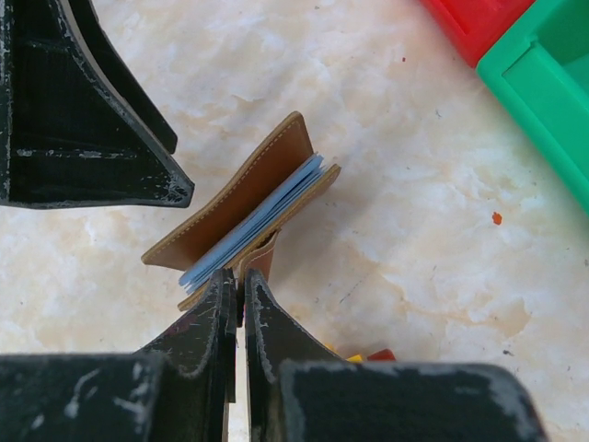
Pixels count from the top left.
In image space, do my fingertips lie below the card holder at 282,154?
yes
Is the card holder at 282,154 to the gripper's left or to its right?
right
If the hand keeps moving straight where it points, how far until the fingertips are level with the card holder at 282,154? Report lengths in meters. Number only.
0.062
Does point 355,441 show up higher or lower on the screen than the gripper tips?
lower
